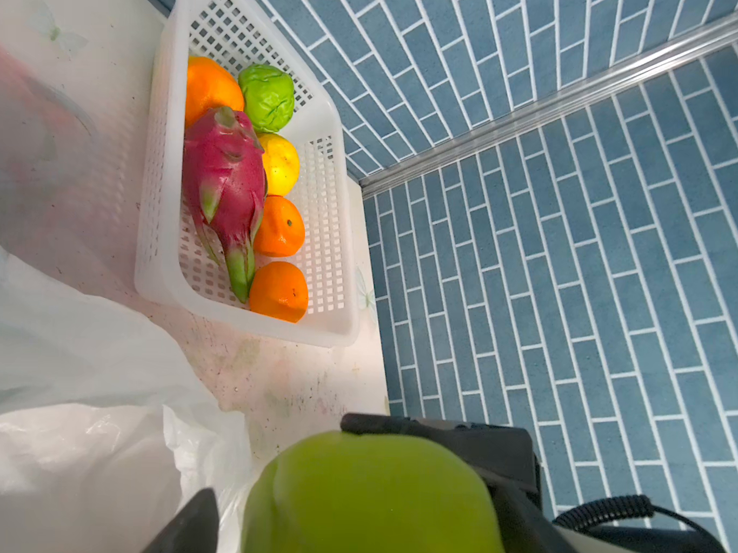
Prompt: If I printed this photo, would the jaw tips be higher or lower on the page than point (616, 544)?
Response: higher

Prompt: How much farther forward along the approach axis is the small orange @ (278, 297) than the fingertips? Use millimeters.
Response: 305 mm

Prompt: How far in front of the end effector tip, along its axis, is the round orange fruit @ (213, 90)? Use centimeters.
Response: 35.4 cm

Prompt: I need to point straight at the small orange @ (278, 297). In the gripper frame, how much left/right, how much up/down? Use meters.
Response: 0.080 m left, 0.101 m down

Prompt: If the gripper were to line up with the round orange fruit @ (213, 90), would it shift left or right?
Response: left

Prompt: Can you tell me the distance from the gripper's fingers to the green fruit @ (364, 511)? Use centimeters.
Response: 2.3 cm

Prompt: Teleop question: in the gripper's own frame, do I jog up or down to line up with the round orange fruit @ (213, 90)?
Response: up

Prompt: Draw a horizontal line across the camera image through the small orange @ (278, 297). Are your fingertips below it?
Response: yes

